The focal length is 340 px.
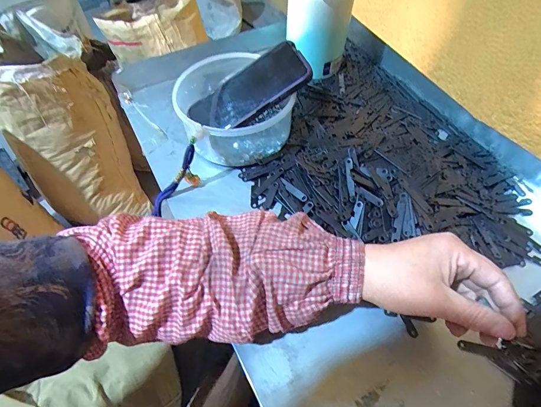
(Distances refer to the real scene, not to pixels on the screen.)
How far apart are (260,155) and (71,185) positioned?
3.017ft

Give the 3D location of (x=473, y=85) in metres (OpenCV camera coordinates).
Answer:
(0.727, -0.421, 1.204)

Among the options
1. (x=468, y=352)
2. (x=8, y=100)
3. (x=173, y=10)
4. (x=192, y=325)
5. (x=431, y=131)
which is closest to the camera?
(x=192, y=325)

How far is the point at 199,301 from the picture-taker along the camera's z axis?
0.278 metres

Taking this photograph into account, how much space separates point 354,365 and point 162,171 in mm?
337

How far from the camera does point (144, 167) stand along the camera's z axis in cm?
146.4

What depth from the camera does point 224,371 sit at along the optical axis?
543 mm

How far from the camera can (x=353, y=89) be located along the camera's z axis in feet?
1.716

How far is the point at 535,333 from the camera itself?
312 mm

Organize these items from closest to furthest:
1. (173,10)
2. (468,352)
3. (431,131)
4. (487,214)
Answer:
(468,352)
(487,214)
(431,131)
(173,10)

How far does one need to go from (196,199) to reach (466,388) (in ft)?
1.092

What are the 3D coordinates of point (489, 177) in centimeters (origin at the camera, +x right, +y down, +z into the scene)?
(27.3, -3.2, 41.9)

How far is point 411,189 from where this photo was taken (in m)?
0.373

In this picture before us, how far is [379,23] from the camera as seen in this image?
4.833ft

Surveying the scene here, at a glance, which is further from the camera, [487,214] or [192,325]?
[487,214]

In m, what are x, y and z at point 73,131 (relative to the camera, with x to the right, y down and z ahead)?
(-0.566, -0.208, 0.970)

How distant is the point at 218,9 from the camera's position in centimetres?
188.1

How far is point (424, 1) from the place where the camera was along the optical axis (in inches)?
49.28

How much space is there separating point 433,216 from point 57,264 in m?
0.353

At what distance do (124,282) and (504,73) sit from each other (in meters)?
1.301

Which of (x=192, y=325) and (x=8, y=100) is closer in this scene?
(x=192, y=325)

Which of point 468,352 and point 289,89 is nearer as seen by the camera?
point 468,352

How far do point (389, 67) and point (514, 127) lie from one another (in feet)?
2.851
